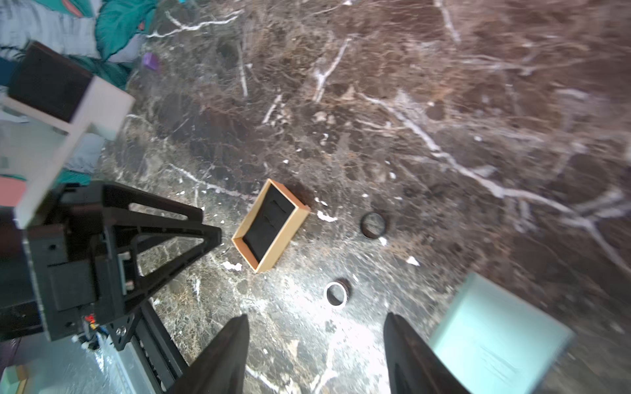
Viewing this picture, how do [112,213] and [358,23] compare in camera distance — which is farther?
[358,23]

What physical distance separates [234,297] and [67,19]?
57.6cm

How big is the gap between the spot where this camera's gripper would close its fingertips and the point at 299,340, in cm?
14.5

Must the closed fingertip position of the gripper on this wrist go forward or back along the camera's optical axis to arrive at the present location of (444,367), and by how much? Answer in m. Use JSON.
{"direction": "back", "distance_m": 0.030}

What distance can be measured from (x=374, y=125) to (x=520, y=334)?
6.97 inches

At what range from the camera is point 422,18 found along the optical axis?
0.668 feet

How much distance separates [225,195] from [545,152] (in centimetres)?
31.0

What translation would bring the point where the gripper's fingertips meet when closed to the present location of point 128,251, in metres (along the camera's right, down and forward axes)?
(-0.115, -0.023, 0.042)

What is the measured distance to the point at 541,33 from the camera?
16.2 centimetres

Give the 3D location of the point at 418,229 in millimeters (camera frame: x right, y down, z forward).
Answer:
(88, 21, 183)

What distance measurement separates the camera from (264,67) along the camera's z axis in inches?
11.45

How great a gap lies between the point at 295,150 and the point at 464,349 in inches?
8.52

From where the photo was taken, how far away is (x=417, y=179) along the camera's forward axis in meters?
0.188

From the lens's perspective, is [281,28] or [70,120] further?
[281,28]

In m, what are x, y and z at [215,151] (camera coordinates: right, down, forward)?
(-0.137, -0.068, 0.314)

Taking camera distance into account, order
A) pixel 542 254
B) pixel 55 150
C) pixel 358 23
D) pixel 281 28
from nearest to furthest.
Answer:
pixel 55 150 < pixel 542 254 < pixel 358 23 < pixel 281 28

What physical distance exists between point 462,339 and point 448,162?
12.1cm

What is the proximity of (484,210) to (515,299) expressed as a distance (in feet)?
0.187

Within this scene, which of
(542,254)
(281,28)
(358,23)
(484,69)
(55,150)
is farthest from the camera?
(281,28)

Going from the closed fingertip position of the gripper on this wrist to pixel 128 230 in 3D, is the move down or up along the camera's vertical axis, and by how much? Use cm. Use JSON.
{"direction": "up", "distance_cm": 3.4}

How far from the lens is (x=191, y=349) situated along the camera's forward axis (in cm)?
28.4

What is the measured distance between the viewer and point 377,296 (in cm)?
19.0

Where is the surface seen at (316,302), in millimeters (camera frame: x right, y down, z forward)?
(5, 90, 215)

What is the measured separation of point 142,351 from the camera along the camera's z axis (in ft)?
1.081

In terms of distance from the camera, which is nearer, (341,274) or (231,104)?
(341,274)

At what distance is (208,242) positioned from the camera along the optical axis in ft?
0.598

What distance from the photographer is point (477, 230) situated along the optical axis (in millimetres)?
165
